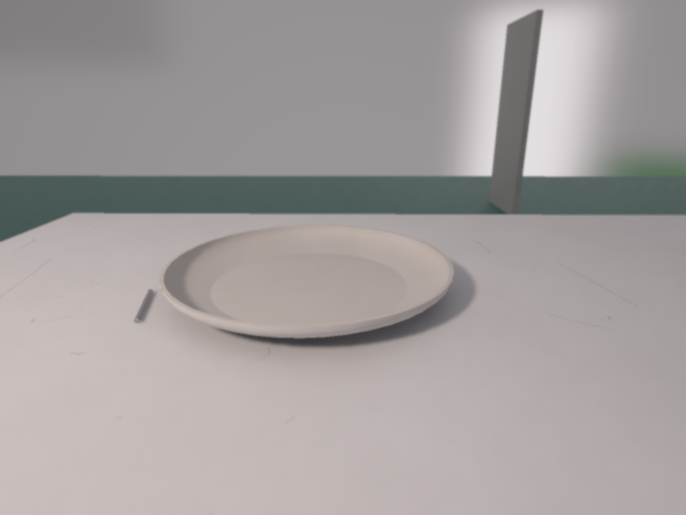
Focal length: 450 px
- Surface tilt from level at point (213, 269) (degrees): 17°
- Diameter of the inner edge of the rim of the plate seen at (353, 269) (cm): 18.2 centimeters
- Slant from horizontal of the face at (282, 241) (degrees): 26°
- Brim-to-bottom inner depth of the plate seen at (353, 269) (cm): 1.6 centimeters
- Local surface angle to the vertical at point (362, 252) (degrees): 74°
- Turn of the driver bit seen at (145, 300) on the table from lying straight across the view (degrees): 78°
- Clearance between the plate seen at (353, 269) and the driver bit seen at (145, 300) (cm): 1.5 centimeters
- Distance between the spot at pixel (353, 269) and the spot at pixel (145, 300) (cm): 14.1 centimeters
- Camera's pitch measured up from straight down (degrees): 71°
